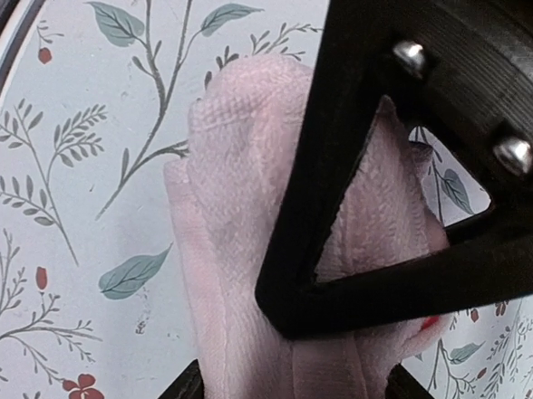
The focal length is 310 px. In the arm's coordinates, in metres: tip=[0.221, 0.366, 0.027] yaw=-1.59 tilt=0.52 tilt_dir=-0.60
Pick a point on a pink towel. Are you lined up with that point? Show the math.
Pink towel: at (269, 384)
Going straight down, the gripper lands at: (291, 372)
Offset right in the image: about -0.012 m
Offset up in the image: about 0.010 m, ignoring height (the point only appears below the landing spot because of the viewpoint)
Image right, in the arm's axes = (cos(yaw), sin(yaw)) = (cos(-1.59), sin(-1.59)) = (-0.019, -1.000)
Image up, in the arm's axes = (-sin(yaw), cos(yaw)) = (1.000, -0.019)
Move = offset right * image right + offset up * image up = -0.012 * (-0.019, -1.000) + 0.010 * (1.000, -0.019) = (0.010, 0.012) m
New position = tip + move = (0.221, 0.366) + (0.010, 0.012) = (0.231, 0.378) m
Distance to move = sqrt(0.010^2 + 0.012^2) = 0.016 m
Lined up (within 0.02 m)? 0.016 < 0.02, so yes
